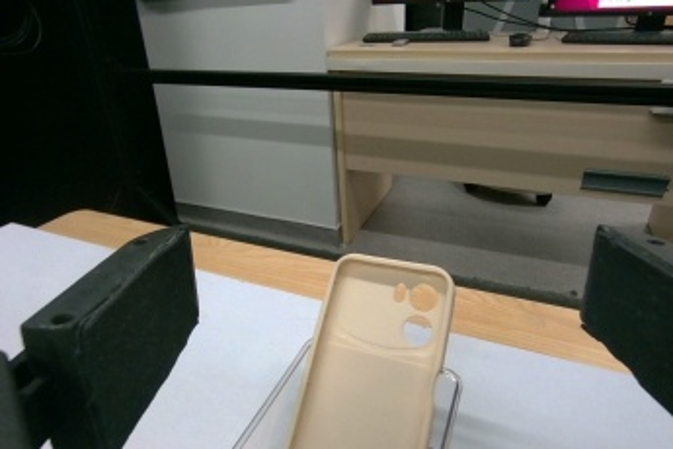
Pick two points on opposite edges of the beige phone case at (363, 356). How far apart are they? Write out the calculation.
Real span ≈ 7.9 cm
Opposite edges: (313, 347), (439, 371)
Apparent span = sqrt((439 - 313)^2 + (371 - 347)^2) = 128 px
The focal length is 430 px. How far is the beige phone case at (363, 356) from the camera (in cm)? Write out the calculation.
Distance = focal length * real span / apparent span = 430 * 7.9 / 128 = 26.5 cm
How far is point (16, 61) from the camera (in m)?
1.263
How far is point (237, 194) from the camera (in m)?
1.803
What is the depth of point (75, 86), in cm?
142.2
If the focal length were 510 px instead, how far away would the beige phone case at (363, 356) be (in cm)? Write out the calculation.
Distance = focal length * real span / apparent span = 510 * 7.9 / 128 = 31.5 cm
